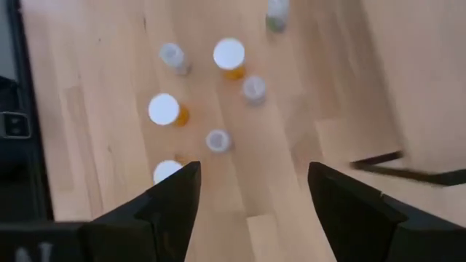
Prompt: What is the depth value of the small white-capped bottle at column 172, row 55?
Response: 0.343 meters

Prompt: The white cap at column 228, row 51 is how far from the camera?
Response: 0.328 meters

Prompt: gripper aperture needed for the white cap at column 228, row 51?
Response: 0.043 meters

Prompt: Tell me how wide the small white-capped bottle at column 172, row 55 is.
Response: 0.031 meters

